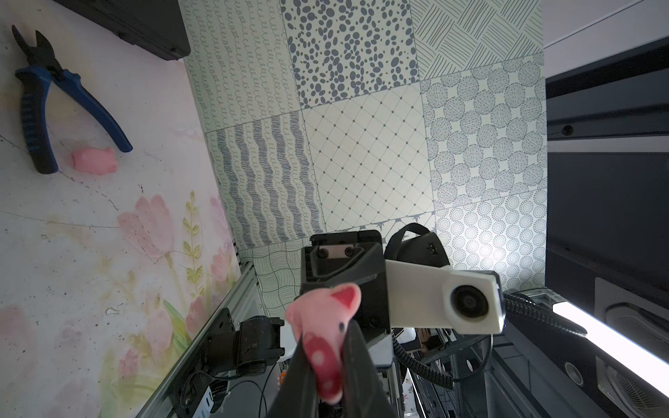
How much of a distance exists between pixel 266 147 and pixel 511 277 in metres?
0.886

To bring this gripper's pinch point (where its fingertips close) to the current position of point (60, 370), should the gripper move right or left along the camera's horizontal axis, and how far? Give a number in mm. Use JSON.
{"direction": "left", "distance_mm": 280}

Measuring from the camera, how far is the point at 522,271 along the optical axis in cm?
77.4

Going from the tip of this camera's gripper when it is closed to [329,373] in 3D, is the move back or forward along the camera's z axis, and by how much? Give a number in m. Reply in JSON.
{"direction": "back", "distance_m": 0.025}

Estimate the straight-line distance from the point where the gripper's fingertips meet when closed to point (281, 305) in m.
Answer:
0.780

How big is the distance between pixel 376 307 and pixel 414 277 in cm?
3.7

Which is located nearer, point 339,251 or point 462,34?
point 339,251

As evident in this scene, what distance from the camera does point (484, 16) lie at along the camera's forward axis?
623mm

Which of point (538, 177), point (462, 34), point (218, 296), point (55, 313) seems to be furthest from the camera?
point (538, 177)

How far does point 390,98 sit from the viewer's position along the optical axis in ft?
2.181

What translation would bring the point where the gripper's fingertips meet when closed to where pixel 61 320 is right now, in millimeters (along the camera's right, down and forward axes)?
(-289, 68, 157)

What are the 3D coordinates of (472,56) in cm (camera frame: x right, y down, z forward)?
(39.0, -37.6, 64.1)

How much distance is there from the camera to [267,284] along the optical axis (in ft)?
2.596

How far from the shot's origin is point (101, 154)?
11.96 inches

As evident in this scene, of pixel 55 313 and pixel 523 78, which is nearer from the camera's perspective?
pixel 55 313

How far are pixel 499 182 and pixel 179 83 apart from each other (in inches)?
35.57

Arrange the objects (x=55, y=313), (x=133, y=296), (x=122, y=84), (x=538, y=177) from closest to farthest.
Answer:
(x=55, y=313), (x=133, y=296), (x=122, y=84), (x=538, y=177)

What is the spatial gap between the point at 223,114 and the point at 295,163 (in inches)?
9.71

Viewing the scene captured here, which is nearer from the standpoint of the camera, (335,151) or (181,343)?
(181,343)

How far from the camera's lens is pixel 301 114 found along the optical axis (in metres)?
0.680

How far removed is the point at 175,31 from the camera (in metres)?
0.457

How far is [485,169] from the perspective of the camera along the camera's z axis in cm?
69.9

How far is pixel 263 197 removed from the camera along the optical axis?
0.731 meters

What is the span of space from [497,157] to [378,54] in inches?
17.57

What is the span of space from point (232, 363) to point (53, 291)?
27.8 centimetres

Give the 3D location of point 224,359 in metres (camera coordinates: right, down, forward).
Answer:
(-0.190, 0.265, 0.425)

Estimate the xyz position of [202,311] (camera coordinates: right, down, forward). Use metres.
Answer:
(-0.261, 0.208, 0.480)
